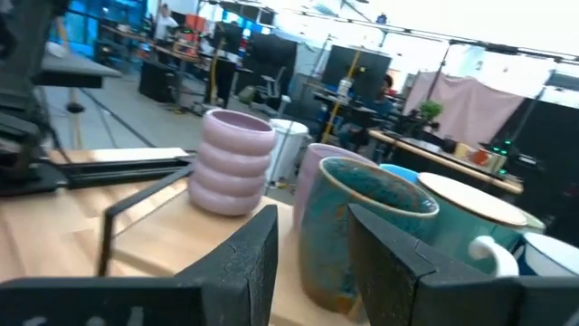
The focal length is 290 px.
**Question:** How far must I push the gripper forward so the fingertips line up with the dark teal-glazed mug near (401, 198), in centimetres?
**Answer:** Approx. 14.4 centimetres

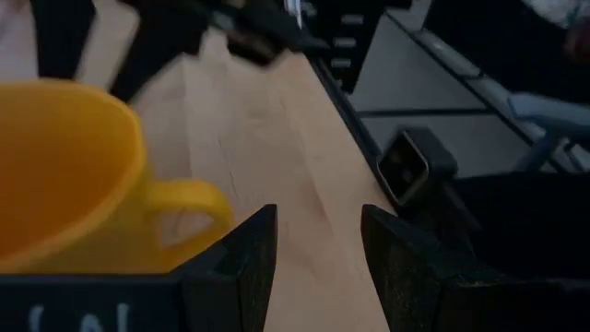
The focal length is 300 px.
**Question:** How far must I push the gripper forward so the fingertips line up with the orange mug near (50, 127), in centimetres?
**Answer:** Approx. 2.3 centimetres

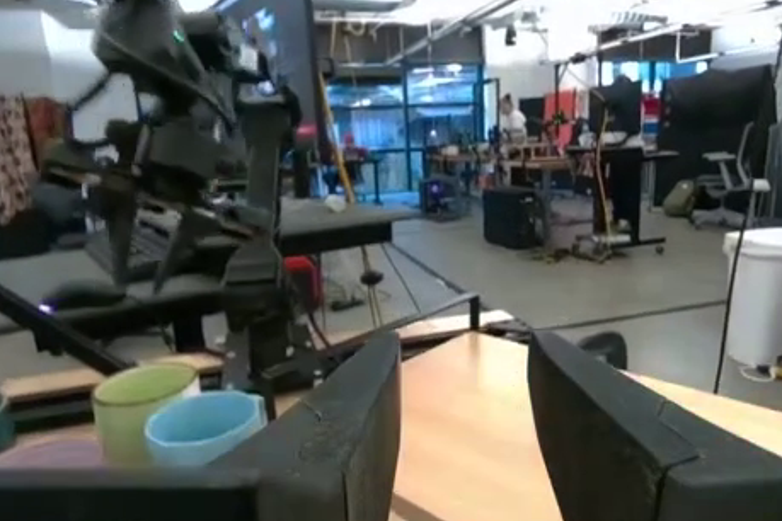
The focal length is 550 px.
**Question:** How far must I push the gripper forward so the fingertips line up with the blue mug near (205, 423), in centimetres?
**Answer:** Approx. 30.6 centimetres

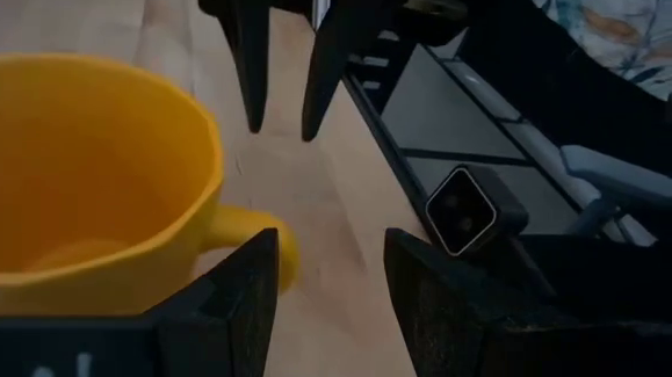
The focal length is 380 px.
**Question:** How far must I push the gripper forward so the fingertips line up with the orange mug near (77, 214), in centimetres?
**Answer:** Approx. 4.1 centimetres

